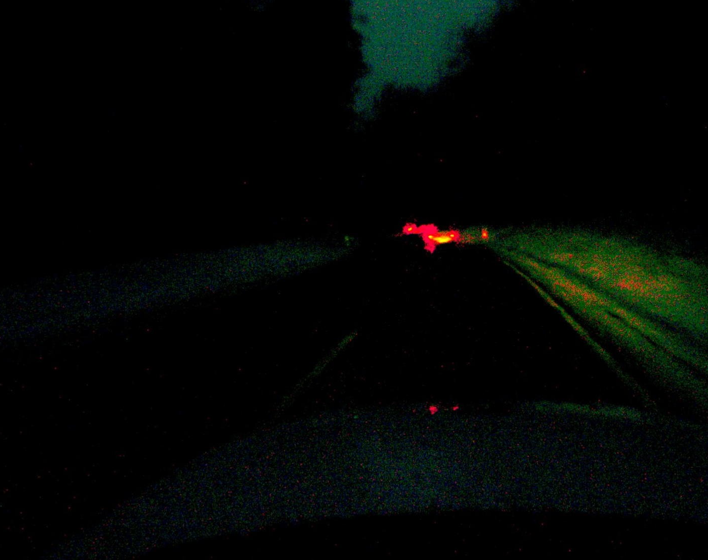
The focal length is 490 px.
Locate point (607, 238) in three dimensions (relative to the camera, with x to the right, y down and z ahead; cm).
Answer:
(761, -115, 1368)

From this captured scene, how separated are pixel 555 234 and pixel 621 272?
458 inches

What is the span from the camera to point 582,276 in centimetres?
1115

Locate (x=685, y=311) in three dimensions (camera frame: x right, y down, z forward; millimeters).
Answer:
(4691, 518, 6307)

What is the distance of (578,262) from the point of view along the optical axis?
43.1ft

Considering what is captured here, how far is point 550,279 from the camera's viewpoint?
1099cm

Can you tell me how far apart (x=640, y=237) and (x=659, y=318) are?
244 inches

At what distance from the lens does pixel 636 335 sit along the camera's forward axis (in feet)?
17.9

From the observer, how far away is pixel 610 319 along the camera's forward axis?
641cm

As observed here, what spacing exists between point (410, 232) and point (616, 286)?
3601cm

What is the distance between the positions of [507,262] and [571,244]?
9.23 ft

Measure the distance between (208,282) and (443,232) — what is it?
669 inches

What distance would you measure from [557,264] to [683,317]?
779 cm

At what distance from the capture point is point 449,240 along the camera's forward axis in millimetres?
26792

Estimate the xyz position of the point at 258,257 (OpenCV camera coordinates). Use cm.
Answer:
(-321, -83, 1823)

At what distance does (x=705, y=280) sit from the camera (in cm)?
690

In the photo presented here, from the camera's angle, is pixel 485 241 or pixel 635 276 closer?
pixel 635 276

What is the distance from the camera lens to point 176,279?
12.7m

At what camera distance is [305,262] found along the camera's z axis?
60.8 feet
